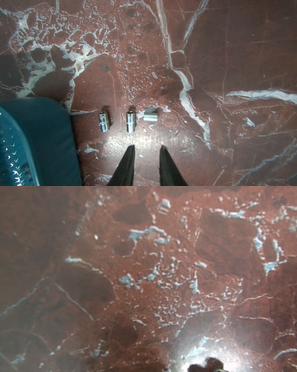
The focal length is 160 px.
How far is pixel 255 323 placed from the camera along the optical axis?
0.309 ft

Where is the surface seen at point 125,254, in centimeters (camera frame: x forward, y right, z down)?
(8.6, -1.1, -1.1)

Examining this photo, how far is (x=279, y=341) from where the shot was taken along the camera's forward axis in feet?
0.317

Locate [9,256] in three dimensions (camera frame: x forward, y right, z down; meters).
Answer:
(0.082, -0.066, -0.009)

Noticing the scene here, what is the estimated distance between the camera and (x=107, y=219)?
8.4cm

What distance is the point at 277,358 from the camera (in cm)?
9.7

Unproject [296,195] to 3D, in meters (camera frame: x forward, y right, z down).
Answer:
(0.091, 0.081, -0.042)

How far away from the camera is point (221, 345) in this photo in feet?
0.307

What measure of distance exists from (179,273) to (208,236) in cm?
2.4

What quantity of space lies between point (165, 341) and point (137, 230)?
59 mm

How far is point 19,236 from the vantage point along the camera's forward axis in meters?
0.082

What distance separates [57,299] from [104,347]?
0.109ft

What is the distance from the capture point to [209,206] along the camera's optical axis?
8.8 cm

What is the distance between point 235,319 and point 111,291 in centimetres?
7.3

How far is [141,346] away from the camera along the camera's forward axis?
90 millimetres

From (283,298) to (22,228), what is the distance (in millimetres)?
144

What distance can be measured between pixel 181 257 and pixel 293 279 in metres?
0.070

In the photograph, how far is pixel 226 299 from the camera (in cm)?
9.2
